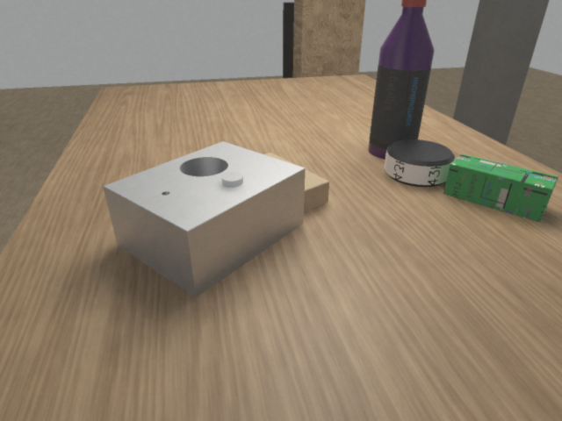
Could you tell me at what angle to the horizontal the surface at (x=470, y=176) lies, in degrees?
90°
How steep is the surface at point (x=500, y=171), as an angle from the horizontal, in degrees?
1°
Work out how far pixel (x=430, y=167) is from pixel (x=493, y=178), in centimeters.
7.1 centimetres
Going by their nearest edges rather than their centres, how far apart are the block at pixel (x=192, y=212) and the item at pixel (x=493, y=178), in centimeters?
18.7 centimetres
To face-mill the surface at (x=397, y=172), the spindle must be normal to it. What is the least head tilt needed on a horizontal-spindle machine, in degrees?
0°
